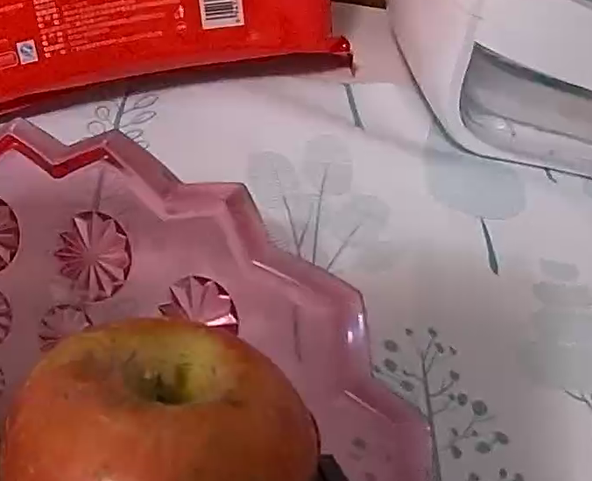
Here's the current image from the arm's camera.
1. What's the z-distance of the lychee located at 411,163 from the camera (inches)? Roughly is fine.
The camera can't see the lychee from here.
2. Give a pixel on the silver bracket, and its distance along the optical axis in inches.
I don't see a silver bracket.
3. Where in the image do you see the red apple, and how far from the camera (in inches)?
159,469, 3 inches
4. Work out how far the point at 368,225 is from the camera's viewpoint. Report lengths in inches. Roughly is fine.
Around 10 inches.
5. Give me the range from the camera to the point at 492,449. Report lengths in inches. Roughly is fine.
7 inches.
